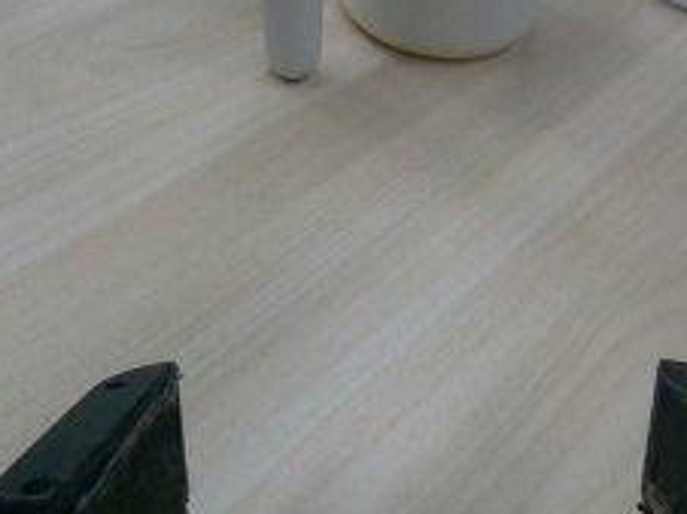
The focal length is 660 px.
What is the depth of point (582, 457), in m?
0.14
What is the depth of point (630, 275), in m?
0.17
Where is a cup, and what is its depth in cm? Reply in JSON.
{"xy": [442, 19], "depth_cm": 20.6}
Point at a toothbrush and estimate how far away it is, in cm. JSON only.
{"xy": [293, 25], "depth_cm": 19.1}
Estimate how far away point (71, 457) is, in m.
0.07
